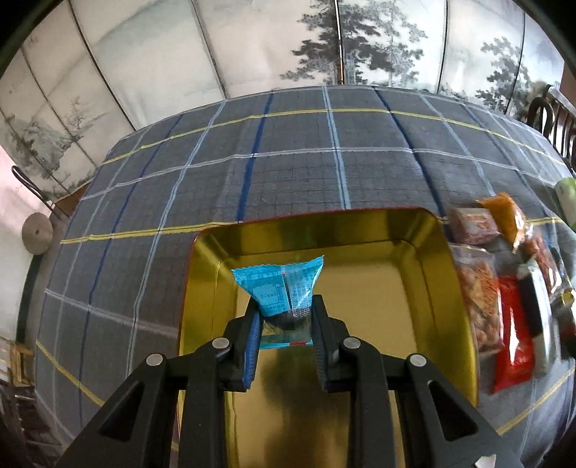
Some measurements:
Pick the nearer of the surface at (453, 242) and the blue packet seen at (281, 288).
The blue packet seen at (281, 288)

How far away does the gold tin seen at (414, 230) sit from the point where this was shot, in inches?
5.9 in

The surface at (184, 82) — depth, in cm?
67.3 cm

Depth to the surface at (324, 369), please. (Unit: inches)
2.7 in

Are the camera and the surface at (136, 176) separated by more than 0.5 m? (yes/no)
No

